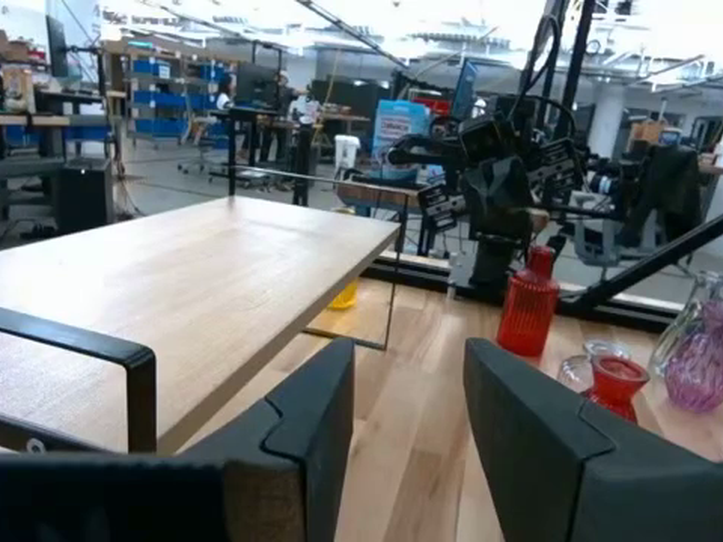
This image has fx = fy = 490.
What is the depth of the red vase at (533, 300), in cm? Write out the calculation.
Real span ≈ 5.7 cm
Edge pixels: (506, 294), (554, 305)
Apparent span = sqrt((554 - 506)^2 + (305 - 294)^2) = 49 px
Distance from the camera = focal length * real span / apparent span = 490 * 5.7 / 49 = 57.0 cm
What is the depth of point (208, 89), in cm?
464.9
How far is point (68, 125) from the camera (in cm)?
308.6
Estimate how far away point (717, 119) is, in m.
4.42
